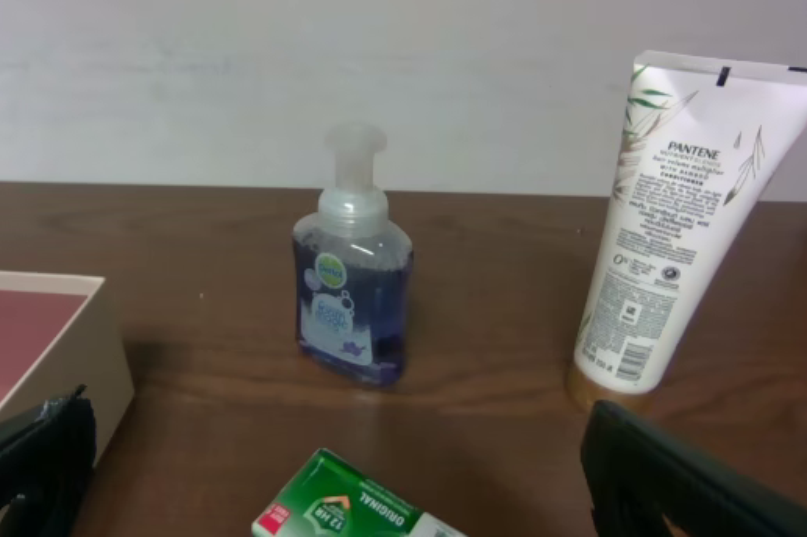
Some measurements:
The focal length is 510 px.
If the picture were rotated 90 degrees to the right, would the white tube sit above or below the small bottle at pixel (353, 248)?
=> Below.
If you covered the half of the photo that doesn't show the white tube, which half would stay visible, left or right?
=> Right.
